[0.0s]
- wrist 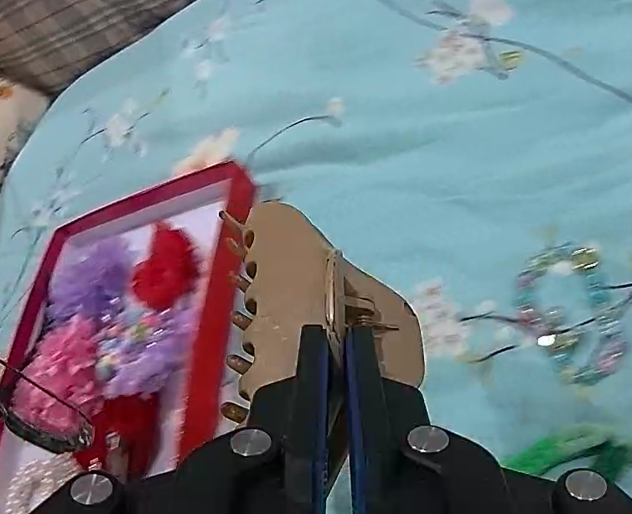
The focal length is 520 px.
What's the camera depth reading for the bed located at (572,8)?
about 26.1 cm

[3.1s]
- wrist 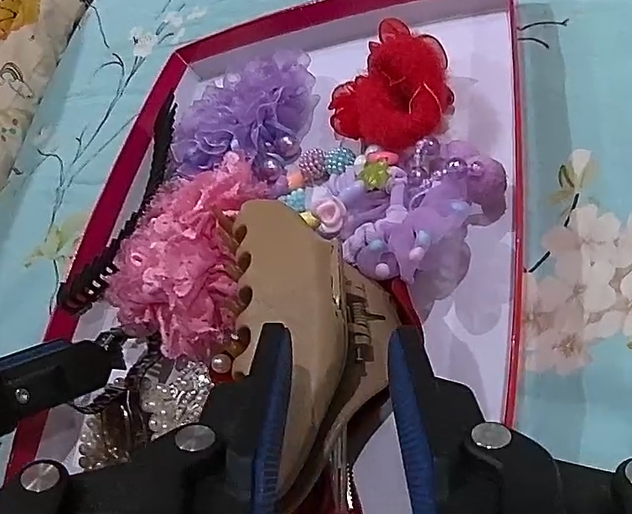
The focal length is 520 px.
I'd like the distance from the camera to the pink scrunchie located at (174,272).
about 18.9 cm

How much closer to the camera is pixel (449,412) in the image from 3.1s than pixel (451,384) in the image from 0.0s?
13.3 cm

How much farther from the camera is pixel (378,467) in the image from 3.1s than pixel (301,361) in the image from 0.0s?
4.7 cm

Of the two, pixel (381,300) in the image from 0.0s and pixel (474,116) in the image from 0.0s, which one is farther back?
pixel (474,116) in the image from 0.0s

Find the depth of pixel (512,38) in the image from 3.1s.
about 19.0 cm

